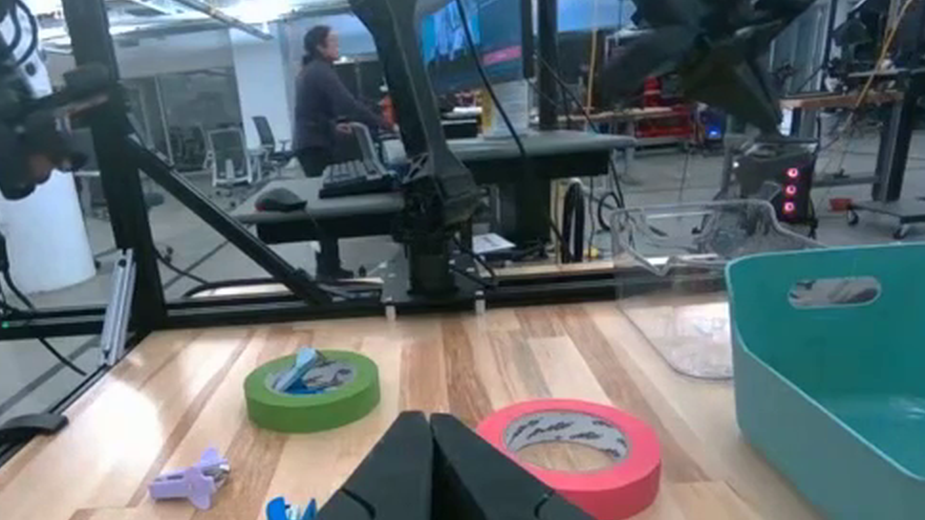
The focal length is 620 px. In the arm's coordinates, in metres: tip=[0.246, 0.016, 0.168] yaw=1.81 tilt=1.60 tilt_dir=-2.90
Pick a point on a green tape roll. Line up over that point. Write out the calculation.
Green tape roll: pixel (295, 413)
Going straight down, the gripper lands: below the image
Error right in the image ≈ -0.088 m
Error up in the image ≈ 0.358 m
Image right, in the arm's axes = (cos(yaw), sin(yaw)) = (cos(1.81), sin(1.81)) = (-0.237, 0.972)
Image up, in the arm's axes = (-sin(yaw), cos(yaw)) = (-0.972, -0.237)
Move = error right × image right + error up × image up = -0.088 × (-0.237, 0.972) + 0.358 × (-0.972, -0.237) = (-0.327, -0.170) m
New position = tip + move = (0.246, 0.016) + (-0.327, -0.170) = (-0.081, -0.154) m
Length of the move = √((-0.327)² + (-0.170)²) = 0.369 m
Lined up before moving (within 0.02 m)? 0.369 ≥ 0.02, so no
